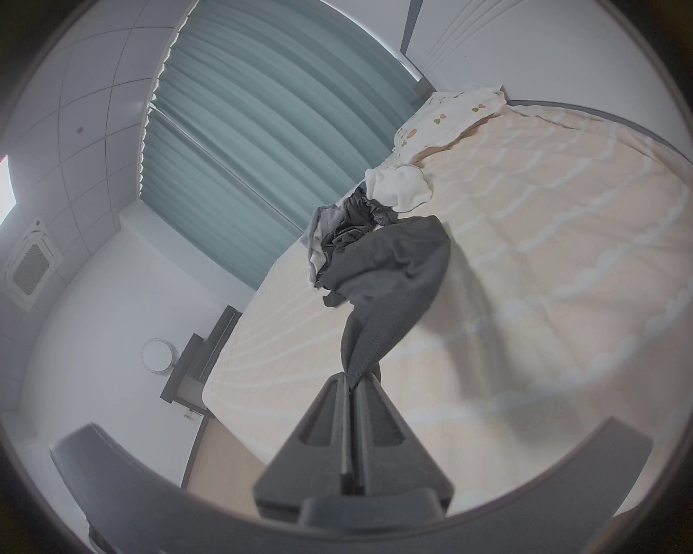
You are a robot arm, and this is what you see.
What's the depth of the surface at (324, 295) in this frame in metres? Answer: About 0.48 m.
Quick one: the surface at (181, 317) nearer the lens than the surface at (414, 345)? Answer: No.
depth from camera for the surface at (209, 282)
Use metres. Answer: About 2.50 m.
